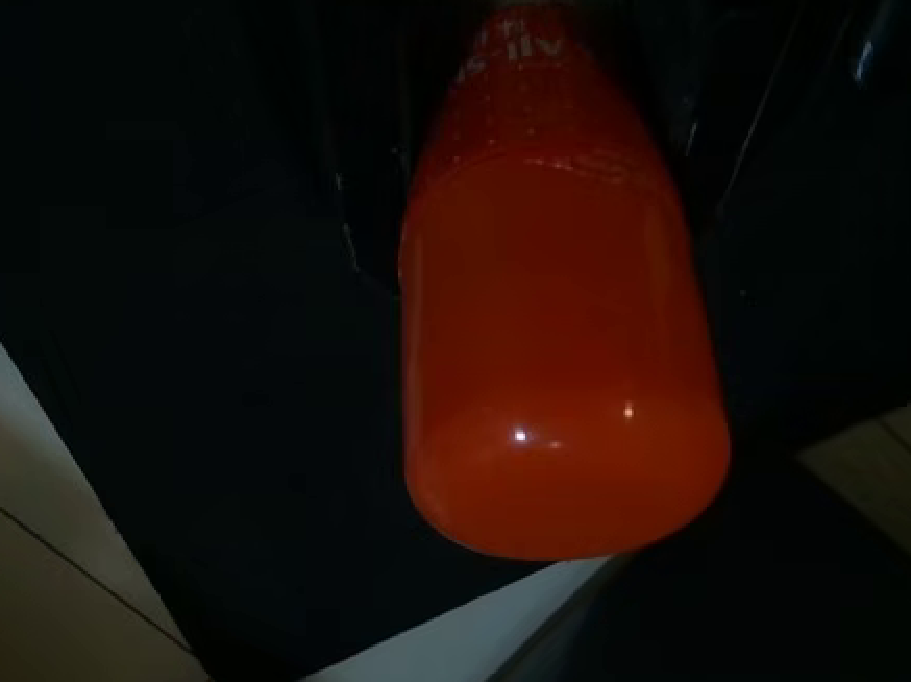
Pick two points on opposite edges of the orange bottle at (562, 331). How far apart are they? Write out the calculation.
Real size ≈ 5.0 cm
Opposite edges: (555, 10), (568, 560)
Apparent size = √((568 - 555)² + (560 - 10)²) = 550 px
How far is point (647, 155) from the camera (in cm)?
6.9
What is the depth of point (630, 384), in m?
0.062
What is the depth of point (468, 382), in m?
0.064
